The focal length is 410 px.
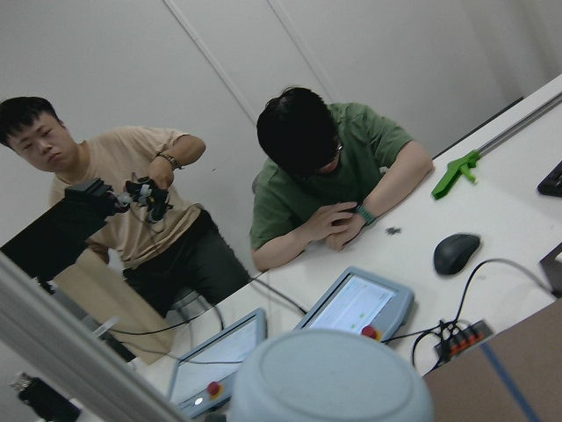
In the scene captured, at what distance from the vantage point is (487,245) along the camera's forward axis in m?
0.791

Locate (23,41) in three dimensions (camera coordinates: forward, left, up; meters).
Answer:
(2.004, 1.284, 0.833)

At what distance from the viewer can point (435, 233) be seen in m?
0.910

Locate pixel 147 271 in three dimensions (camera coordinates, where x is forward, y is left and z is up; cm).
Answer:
(157.3, 52.2, -23.8)

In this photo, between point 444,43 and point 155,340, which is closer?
point 155,340

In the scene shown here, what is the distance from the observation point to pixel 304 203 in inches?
49.11

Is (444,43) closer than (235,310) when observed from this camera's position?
No

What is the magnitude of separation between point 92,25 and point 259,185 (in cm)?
143.1

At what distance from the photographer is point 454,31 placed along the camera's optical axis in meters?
2.184

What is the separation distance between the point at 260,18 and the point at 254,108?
1.498 ft

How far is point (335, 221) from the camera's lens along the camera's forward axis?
1.091 m

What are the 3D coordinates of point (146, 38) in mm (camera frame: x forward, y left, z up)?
(2068, 692, 873)

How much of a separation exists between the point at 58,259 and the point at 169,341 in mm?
404

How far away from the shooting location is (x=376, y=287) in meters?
0.845

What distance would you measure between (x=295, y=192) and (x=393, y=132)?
0.335m

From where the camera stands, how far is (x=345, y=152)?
1205 millimetres

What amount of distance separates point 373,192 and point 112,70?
1654mm

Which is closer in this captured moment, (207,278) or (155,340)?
(155,340)

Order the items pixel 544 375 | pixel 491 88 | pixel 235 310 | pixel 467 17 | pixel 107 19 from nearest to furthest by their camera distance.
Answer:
pixel 544 375 < pixel 235 310 < pixel 107 19 < pixel 467 17 < pixel 491 88

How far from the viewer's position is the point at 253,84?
2.205m

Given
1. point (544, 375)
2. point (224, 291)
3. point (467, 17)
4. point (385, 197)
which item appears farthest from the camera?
point (467, 17)

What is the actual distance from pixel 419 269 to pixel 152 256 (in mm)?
1075

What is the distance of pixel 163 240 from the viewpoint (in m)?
1.571
